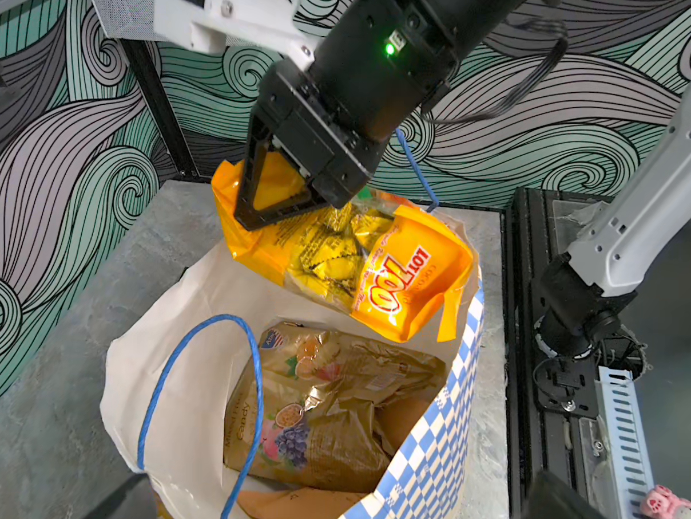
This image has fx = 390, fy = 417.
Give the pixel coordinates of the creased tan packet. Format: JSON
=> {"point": [335, 408]}
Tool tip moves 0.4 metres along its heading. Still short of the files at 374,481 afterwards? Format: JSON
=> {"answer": null}
